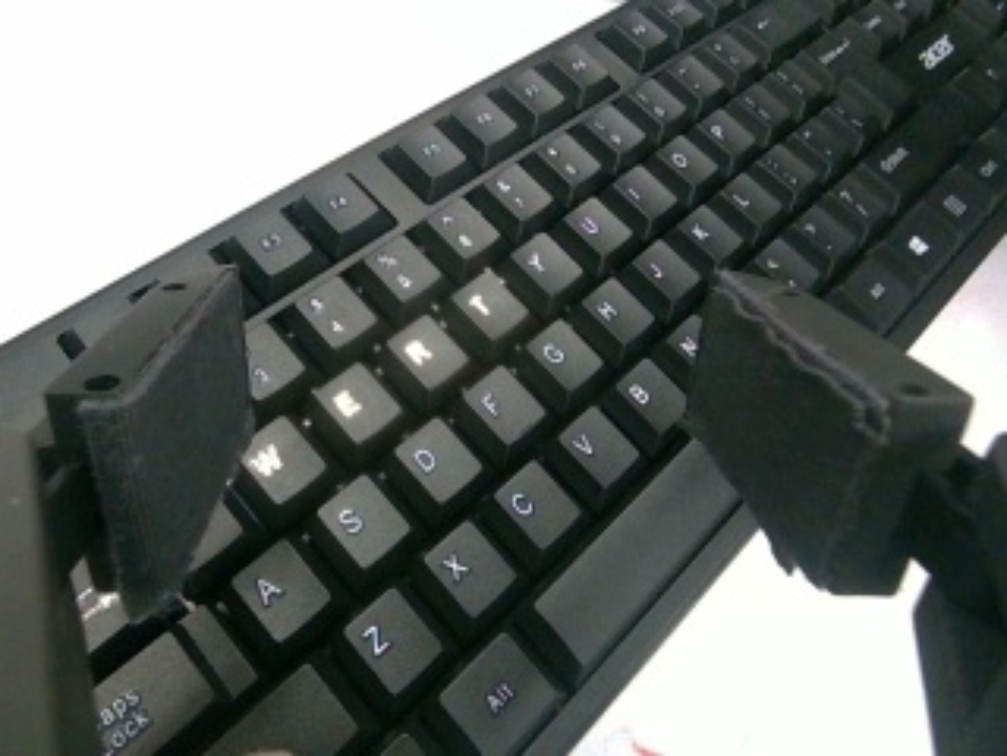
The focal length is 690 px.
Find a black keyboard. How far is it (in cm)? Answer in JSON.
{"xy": [483, 524], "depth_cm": 13.4}
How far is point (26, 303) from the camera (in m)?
0.156
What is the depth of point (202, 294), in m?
0.096
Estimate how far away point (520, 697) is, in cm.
11.9
